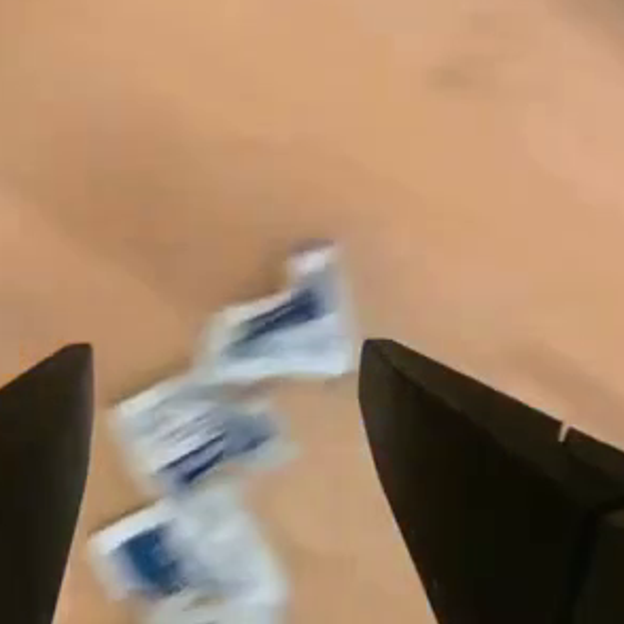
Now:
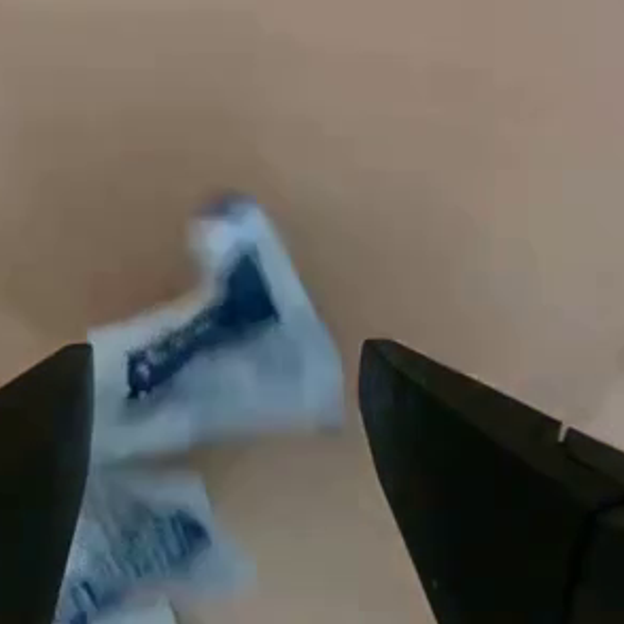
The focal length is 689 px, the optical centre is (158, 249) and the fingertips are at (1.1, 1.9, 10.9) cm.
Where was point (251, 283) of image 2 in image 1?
[315, 295]
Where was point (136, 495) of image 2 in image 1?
[224, 407]
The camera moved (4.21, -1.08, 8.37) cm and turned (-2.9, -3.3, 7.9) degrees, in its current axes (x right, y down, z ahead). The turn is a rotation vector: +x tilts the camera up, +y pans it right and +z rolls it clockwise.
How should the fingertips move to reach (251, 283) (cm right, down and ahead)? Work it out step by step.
Same point in image 1: (315, 295)
Lens distortion: small
With the camera's turn undone = (315, 295) rotated by (2.9, 3.3, -7.9) degrees = (360, 236)
Parallax in x = 360 - 251 = 109 px
Pixels from centre = 360 - 158 = 202 px
Depth = (focal length * move right - pixels from centre * move ahead) / parallax = (689 * 4.21 - 202 * 8.37) / 109 = (2900.69 - 1690.74) / 109 = 1209.95 / 109 = 11.1 cm
Right of the camera = (x - centre x) * depth / focal length = (251 - 158) * 11.1 / 689 = 1.5 cm
Down from the camera = (y - centre y) * depth / focal length = (283 - 249) * 11.1 / 689 = 0.5 cm
Offset = (right, down, depth) - fingertips = (1.5, 0.5, 11.1) - (1.1, 1.9, 10.9) = (0.4, -1.4, 0.2) cm
If I closed now, would that point be between the fingertips? maybe
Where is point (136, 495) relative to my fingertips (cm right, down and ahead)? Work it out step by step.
Same point in image 1: (224, 407)
Lens distortion: small
With the camera's turn undone = (224, 407) rotated by (2.9, 3.3, -7.9) degrees = (282, 359)
Parallax in x = 282 - 136 = 146 px
Pixels from centre = 282 - 158 = 124 px
Depth = (focal length * move right - pixels from centre * move ahead) / parallax = (689 * 4.21 - 124 * 8.37) / 146 = (2900.69 - 1037.88) / 146 = 1862.81 / 146 = 12.8 cm
Right of the camera = (x - centre x) * depth / focal length = (136 - 158) * 12.8 / 689 = -0.4 cm
Down from the camera = (y - centre y) * depth / focal length = (495 - 249) * 12.8 / 689 = 4.6 cm
Offset = (right, down, depth) - fingertips = (-0.4, 4.6, 12.8) - (1.1, 1.9, 10.9) = (-1.5, 2.7, 1.9) cm
If I closed now, would that point be between the fingertips? no
